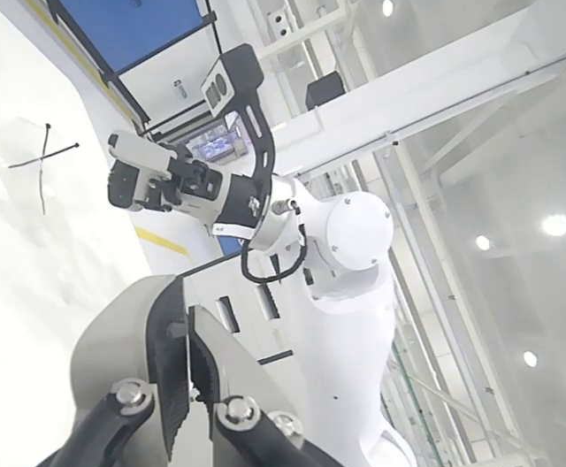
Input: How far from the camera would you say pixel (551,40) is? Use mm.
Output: 3196 mm or so.
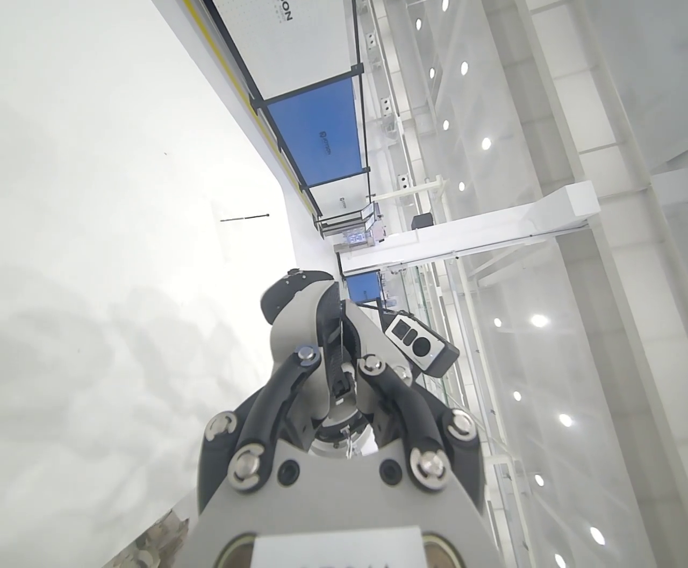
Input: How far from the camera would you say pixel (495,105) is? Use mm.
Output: 3356 mm or so.
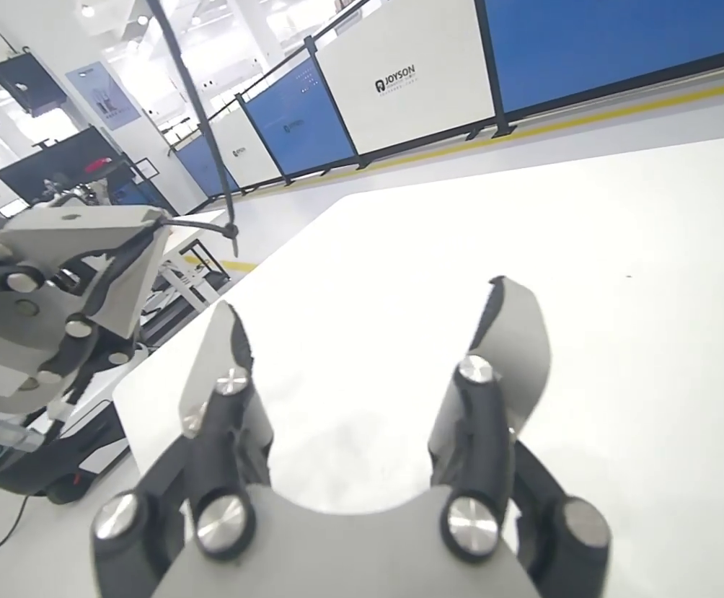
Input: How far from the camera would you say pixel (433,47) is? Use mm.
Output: 1845 mm or so.
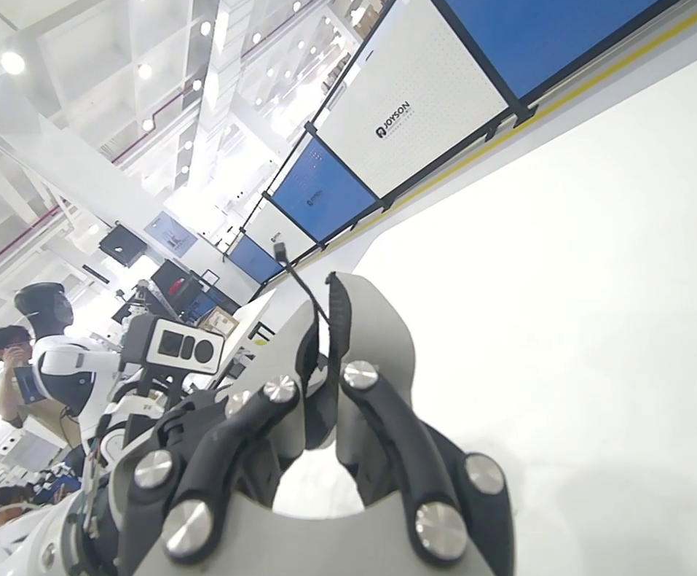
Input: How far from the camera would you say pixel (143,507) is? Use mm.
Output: 63 mm or so.
